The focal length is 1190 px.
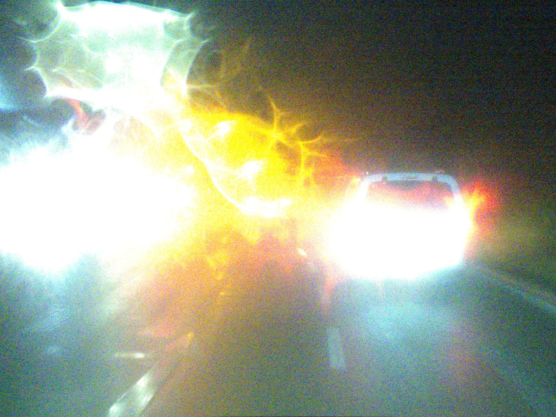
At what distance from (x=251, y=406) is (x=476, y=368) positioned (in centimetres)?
810

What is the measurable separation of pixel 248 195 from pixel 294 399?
35527 mm

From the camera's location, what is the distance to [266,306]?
638 inches

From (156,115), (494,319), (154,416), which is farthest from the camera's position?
(156,115)

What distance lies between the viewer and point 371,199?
1624cm

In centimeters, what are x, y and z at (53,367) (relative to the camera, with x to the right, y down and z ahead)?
(-198, 139, 1051)

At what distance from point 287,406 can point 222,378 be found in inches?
68.2

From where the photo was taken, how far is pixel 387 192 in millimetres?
16290

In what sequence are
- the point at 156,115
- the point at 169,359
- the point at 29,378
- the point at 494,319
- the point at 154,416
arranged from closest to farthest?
1. the point at 154,416
2. the point at 29,378
3. the point at 169,359
4. the point at 494,319
5. the point at 156,115

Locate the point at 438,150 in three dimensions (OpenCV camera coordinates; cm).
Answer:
(224, -80, 1657)

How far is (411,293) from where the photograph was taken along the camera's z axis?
16195mm

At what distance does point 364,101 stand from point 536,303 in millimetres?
3614

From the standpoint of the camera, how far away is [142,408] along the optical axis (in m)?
8.58

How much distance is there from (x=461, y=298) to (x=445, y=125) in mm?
2356

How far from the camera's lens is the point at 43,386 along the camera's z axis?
9535 mm

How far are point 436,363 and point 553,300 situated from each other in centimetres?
178

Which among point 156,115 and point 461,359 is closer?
point 461,359

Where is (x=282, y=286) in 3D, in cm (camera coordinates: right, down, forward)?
(6, 105, 1623)

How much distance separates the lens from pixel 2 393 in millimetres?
9276

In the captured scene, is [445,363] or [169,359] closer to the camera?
[169,359]

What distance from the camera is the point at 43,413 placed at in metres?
8.18

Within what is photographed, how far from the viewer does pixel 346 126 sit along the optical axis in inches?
639

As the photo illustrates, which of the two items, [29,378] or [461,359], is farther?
[461,359]
